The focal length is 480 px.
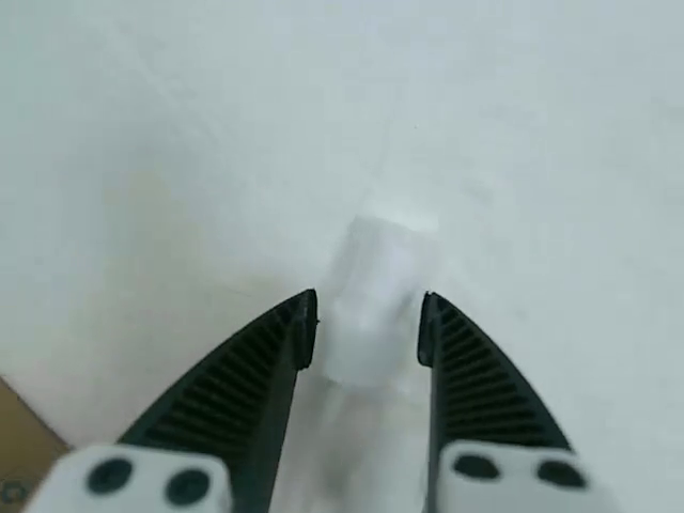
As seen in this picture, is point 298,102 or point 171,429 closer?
point 171,429

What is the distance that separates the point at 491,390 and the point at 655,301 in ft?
0.221

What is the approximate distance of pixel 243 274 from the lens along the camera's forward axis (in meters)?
0.165

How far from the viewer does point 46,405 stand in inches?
7.67

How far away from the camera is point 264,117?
0.516 ft

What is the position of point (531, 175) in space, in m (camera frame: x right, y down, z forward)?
(0.051, -0.023, 0.138)

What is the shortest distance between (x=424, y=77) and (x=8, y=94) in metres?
0.158

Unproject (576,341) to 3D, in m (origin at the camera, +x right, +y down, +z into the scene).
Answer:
(0.064, 0.024, 0.139)

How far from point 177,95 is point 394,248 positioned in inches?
3.56

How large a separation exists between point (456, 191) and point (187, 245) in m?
0.094

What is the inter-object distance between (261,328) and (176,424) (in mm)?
36

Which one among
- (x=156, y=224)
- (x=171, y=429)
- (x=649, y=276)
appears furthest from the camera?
(x=156, y=224)

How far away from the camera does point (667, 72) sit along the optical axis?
127mm

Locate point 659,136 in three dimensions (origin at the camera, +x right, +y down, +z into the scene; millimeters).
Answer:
(82, -32, 129)

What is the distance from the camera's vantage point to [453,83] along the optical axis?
0.141 m

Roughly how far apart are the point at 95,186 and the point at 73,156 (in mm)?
14

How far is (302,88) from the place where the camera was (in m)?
0.153

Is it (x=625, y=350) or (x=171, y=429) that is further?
(x=625, y=350)

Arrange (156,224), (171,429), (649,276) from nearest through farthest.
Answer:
(171,429)
(649,276)
(156,224)

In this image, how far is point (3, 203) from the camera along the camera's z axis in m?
0.189

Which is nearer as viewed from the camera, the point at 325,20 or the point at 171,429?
the point at 171,429

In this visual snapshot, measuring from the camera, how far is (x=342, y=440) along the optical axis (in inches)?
6.34

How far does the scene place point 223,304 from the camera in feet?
0.553
